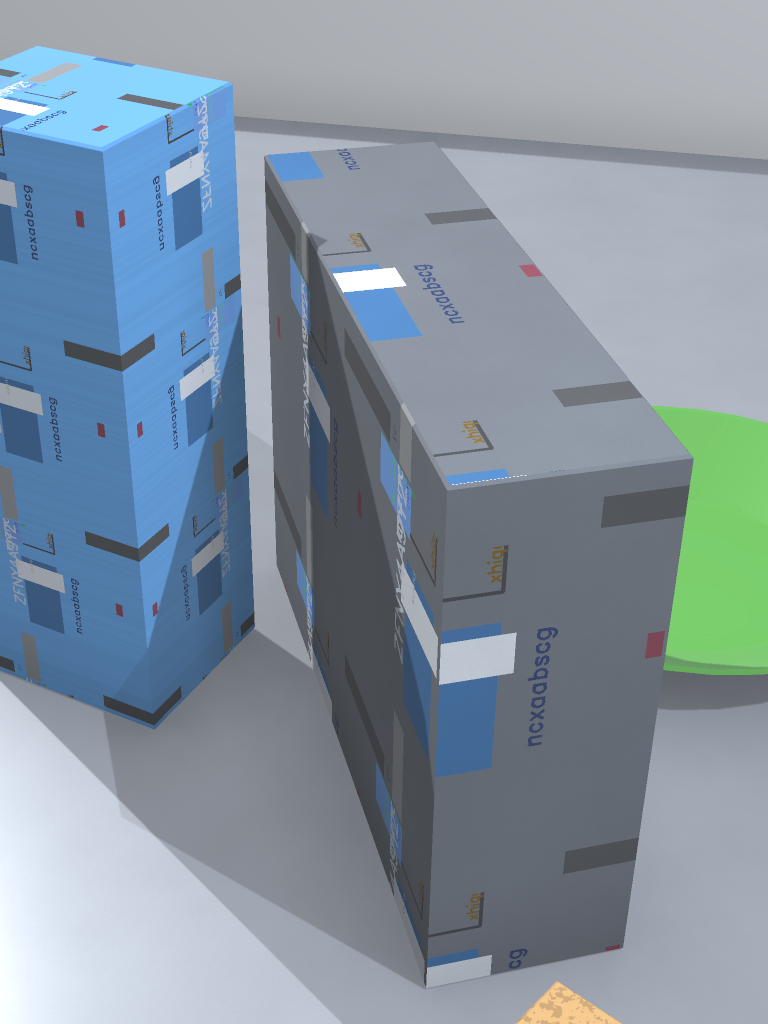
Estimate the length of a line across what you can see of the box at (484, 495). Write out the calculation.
True span ≈ 23.3 cm
Opposite edges: (475, 192), (499, 972)
Apparent span = √((499 − 475)² + (972 − 192)²) = 780 px
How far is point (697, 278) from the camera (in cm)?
82.7
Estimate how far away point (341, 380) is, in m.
0.436
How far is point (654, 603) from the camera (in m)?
0.375
